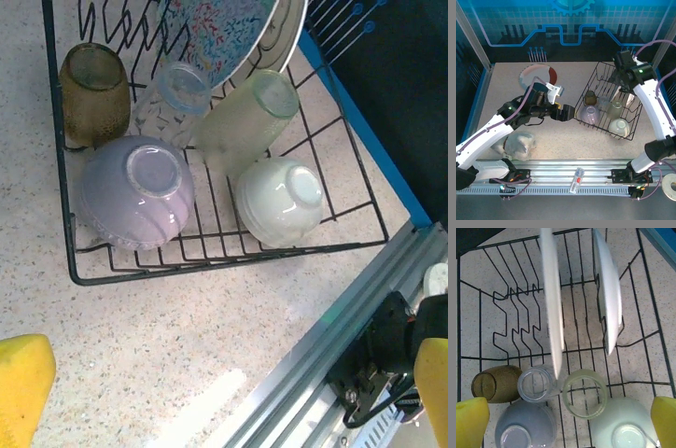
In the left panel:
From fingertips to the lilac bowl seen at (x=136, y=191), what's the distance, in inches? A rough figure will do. Looks like 9 in.
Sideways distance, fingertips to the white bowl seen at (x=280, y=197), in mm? Approximately 51 mm to the right.
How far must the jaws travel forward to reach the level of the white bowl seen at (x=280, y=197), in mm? 302 mm or so.
